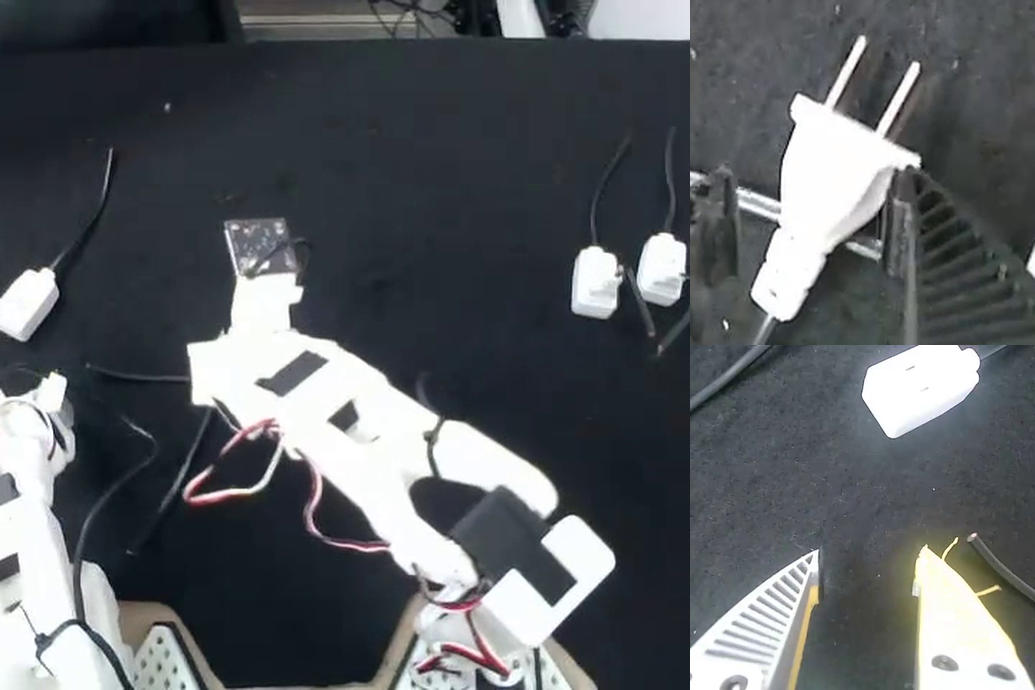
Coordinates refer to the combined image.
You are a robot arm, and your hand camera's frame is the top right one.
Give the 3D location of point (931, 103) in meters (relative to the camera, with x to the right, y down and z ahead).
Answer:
(0.013, -0.013, 0.140)

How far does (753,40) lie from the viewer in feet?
0.483

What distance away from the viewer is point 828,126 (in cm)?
13.4

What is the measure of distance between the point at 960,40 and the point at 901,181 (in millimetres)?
30

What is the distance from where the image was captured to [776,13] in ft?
0.478

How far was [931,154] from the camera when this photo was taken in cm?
14.0

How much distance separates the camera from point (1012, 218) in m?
0.138

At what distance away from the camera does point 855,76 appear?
14.3 centimetres

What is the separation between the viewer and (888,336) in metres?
0.144

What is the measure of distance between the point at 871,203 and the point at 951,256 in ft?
0.103

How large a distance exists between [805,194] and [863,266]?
0.066 ft

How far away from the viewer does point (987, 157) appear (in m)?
0.138

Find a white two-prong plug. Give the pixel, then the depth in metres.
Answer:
[831, 175], 0.134 metres

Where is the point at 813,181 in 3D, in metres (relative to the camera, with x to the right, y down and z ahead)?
(-0.009, 0.002, 0.135)

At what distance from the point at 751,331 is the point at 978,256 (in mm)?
61
